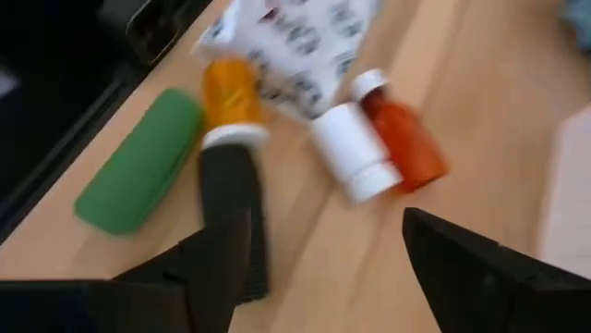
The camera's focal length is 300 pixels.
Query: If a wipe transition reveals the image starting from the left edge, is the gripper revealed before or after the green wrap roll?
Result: after
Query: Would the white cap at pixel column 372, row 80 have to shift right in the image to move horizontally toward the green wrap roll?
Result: no
